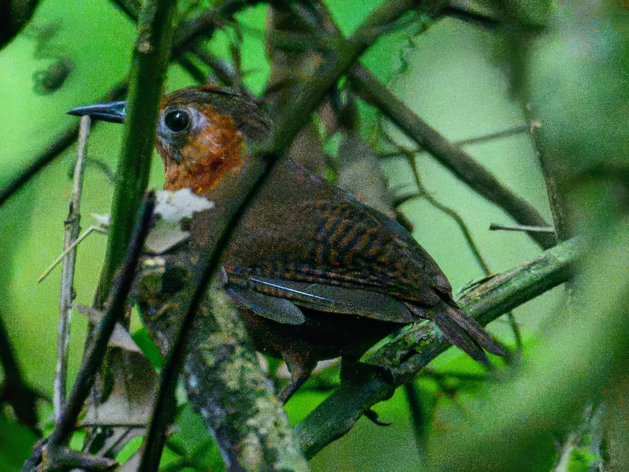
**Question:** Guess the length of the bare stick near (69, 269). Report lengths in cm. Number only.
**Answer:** 7.8

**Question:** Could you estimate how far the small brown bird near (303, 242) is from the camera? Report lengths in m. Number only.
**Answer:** 0.234

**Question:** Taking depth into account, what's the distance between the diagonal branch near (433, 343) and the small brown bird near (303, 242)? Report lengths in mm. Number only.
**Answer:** 50

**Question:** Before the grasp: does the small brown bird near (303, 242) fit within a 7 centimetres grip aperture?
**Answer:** yes

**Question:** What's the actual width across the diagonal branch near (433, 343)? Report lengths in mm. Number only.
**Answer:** 9

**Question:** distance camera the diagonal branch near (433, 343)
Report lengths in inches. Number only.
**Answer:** 10.0

